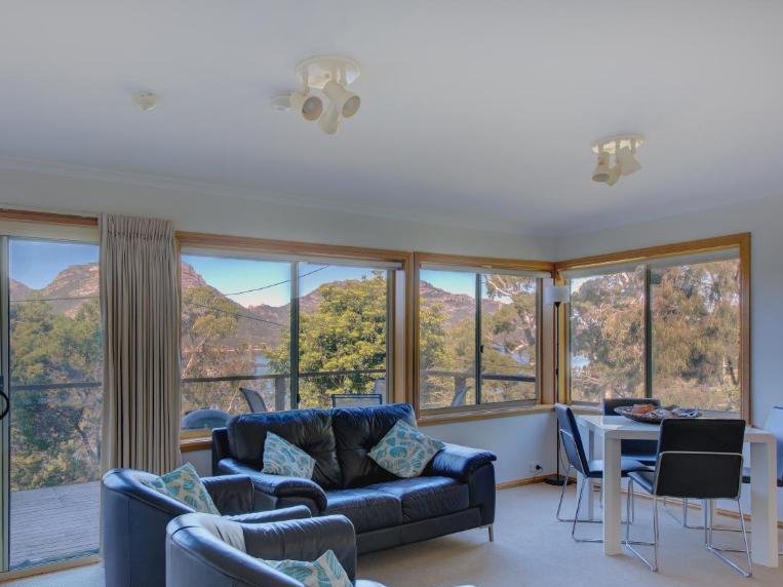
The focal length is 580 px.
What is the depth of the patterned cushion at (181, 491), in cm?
244.5
